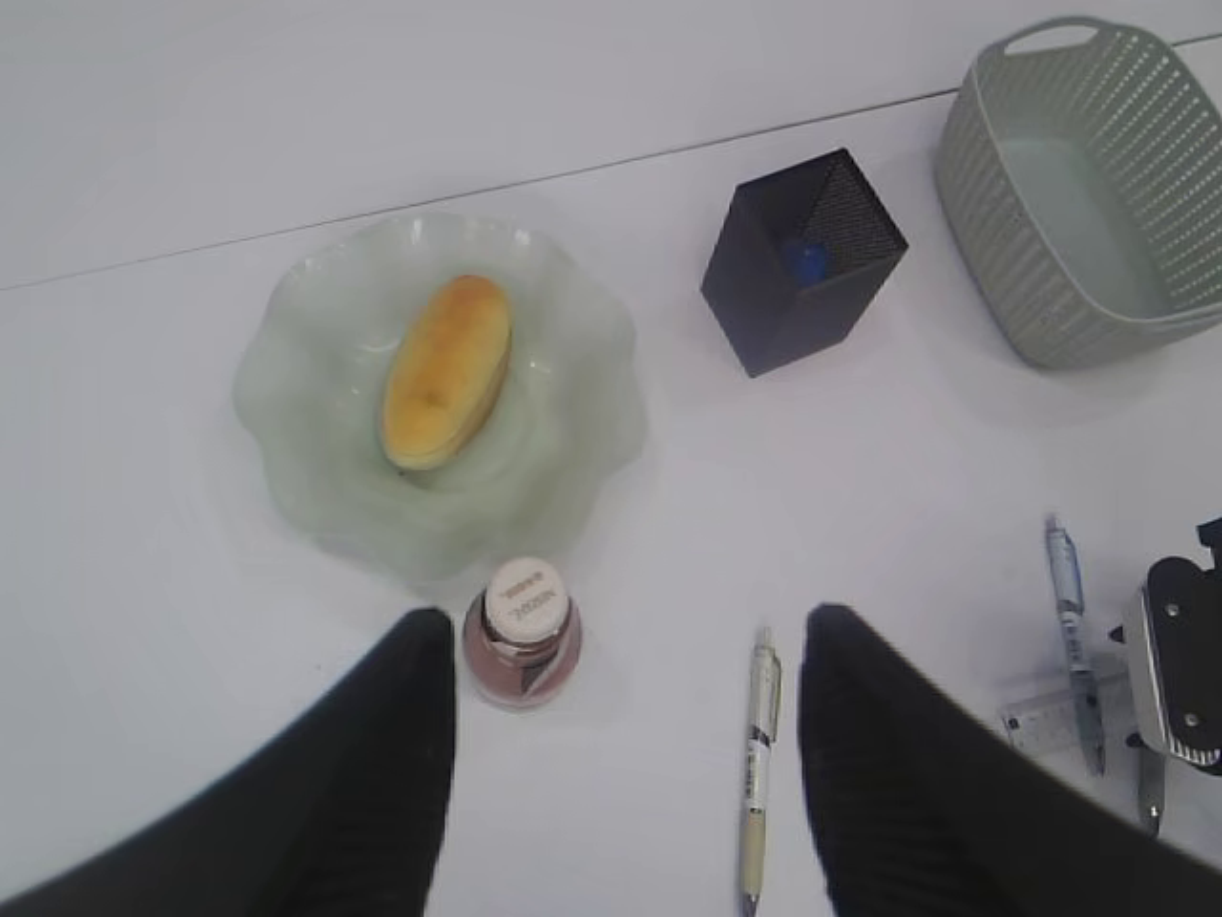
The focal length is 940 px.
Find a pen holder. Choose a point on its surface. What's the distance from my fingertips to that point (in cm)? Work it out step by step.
Where the fingertips would meet: at (629, 675), depth: about 12.0 cm
Pen holder: at (812, 243), depth: about 57.6 cm
Forward = object depth - fingertip depth = 57.6 - 12.0 = 45.6 cm
Right of the fingertips: about 12.1 cm
Down from the fingertips: about -14.5 cm
Distance = sqrt(forward^2 + right^2 + down^2) = sqrt(45.6^2 + 12.1^2 + (-14.5)^2) = 49.4 cm
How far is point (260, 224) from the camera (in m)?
0.59
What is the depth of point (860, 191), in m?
0.53
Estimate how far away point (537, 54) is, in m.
0.67
